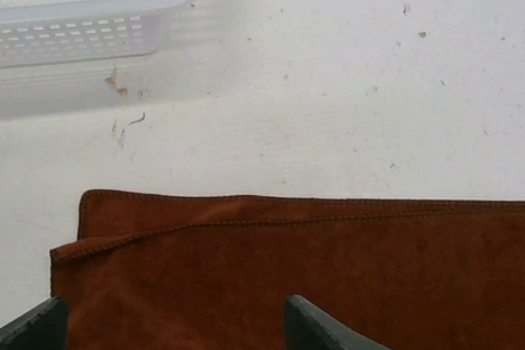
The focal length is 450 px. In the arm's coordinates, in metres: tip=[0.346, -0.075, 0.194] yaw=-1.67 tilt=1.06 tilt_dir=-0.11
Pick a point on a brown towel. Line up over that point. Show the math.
Brown towel: at (176, 285)
Going straight down, the gripper lands at: (182, 316)
Gap right in the image: about -0.005 m
Gap up in the image: about 0.023 m
Image right, in the arm's axes = (cos(yaw), sin(yaw)) = (cos(-1.67), sin(-1.67)) = (-0.099, -0.995)
Image up, in the arm's axes = (-sin(yaw), cos(yaw)) = (0.995, -0.099)
Move = gap right * image right + gap up * image up = -0.005 * (-0.099, -0.995) + 0.023 * (0.995, -0.099) = (0.023, 0.003) m
New position = tip + move = (0.346, -0.075) + (0.023, 0.003) = (0.369, -0.072) m
Length of the move = sqrt(0.023^2 + 0.003^2) = 0.023 m
Lined up to begin with (within 0.02 m)? 0.023 >= 0.02, so no
